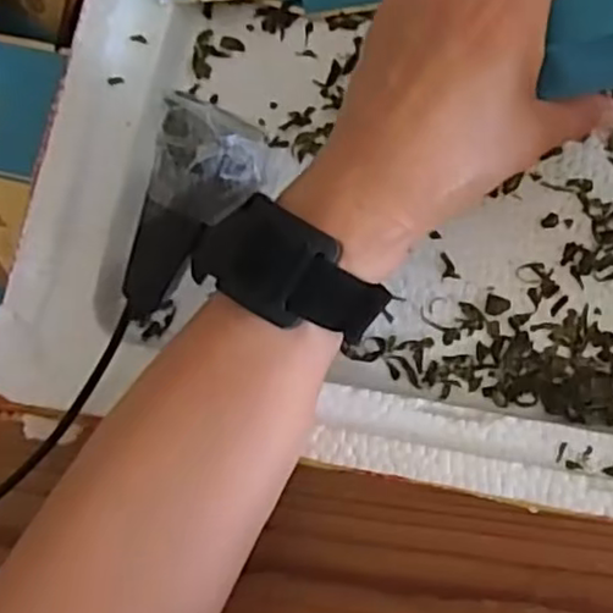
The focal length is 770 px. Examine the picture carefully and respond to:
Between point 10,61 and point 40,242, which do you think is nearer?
point 40,242

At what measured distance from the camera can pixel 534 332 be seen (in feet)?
1.03

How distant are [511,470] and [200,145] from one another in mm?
164

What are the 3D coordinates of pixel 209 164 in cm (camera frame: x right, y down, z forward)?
(-3.2, -5.0, 28.0)

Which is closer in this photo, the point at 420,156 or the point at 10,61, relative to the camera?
the point at 420,156

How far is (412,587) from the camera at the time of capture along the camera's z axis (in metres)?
0.33

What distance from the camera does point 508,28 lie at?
0.25m

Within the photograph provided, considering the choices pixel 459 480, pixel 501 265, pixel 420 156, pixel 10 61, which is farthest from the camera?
pixel 10 61

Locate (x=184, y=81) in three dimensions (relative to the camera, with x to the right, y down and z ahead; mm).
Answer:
(-52, -102, 361)

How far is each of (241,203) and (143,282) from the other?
0.162ft

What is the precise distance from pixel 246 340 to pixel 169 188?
6.4 cm

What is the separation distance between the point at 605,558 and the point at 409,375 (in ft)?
0.38

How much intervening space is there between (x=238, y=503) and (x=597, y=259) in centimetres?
17.4

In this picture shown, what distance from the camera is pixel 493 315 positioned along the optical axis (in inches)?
12.57

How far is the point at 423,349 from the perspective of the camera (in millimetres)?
324

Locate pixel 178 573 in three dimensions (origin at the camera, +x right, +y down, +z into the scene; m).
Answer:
(-0.039, 0.088, 0.272)

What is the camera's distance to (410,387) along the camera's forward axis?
322 mm

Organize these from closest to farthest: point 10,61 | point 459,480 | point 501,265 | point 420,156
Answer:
1. point 420,156
2. point 459,480
3. point 501,265
4. point 10,61

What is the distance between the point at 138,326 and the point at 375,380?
103 mm

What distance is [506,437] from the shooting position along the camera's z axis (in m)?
0.29

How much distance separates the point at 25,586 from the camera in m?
0.28

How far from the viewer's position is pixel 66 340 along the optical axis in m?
0.34
